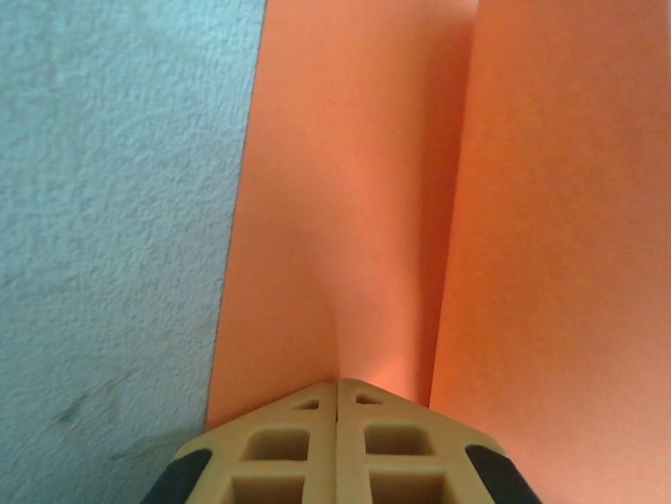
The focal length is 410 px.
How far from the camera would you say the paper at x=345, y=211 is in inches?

3

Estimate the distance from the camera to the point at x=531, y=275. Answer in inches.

3

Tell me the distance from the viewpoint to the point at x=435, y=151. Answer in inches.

4

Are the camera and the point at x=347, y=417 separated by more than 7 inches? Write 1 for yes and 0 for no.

0

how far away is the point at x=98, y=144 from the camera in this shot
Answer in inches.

2

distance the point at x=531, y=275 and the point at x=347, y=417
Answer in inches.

2

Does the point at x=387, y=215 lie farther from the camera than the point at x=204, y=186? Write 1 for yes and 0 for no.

1

